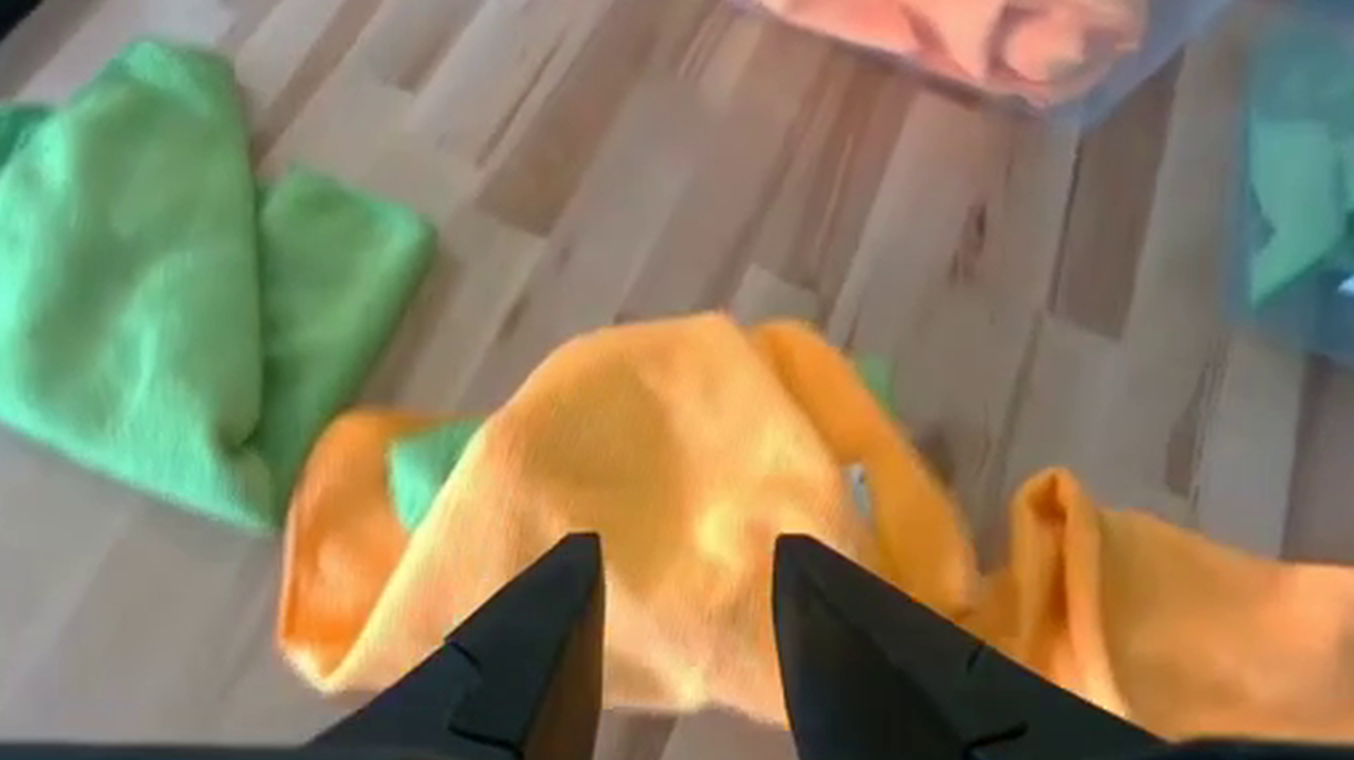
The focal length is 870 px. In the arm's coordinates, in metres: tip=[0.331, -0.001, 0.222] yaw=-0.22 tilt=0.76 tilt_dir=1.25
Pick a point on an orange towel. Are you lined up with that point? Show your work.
Orange towel: pixel (680, 438)
Going straight down, the gripper lands at: (593, 727)
Offset right in the image ≈ 0.028 m
Offset up in the image ≈ 0.095 m
Image right, in the arm's axes = (cos(yaw), sin(yaw)) = (cos(-0.22), sin(-0.22)) = (0.976, -0.218)
Image up, in the arm's axes = (-sin(yaw), cos(yaw)) = (0.218, 0.976)
Move = offset right × image right + offset up × image up = 0.028 × (0.976, -0.218) + 0.095 × (0.218, 0.976) = (0.048, 0.087) m
Target = tip + move = (0.331, -0.001) + (0.048, 0.087) = (0.379, 0.086) m
Length of the move = √(0.048² + 0.087²) = 0.099 m
Lined up (within 0.02 m)? 0.099 ≥ 0.02, so no
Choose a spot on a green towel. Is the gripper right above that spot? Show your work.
Green towel: pixel (147, 305)
Going straight down, the gripper lands at: (593, 727)
Offset right in the image ≈ -0.175 m
Offset up in the image ≈ 0.149 m
Image right, in the arm's axes = (cos(yaw), sin(yaw)) = (cos(-0.22), sin(-0.22)) = (0.976, -0.218)
Image up, in the arm's axes = (-sin(yaw), cos(yaw)) = (0.218, 0.976)
Move = offset right × image right + offset up × image up = -0.175 × (0.976, -0.218) + 0.149 × (0.218, 0.976) = (-0.138, 0.184) m
Target = tip + move = (0.331, -0.001) + (-0.138, 0.184) = (0.193, 0.183) m
Length of the move = √((-0.138)² + 0.184²) = 0.230 m
Lined up (within 0.02 m)? 0.230 ≥ 0.02, so no
